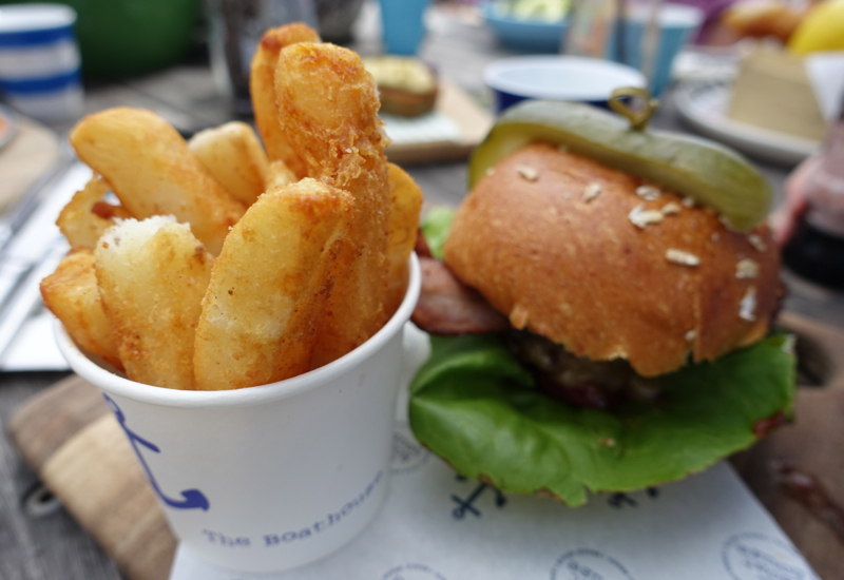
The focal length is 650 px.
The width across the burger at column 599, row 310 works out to 126 millimetres.
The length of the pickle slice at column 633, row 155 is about 95 millimetres.
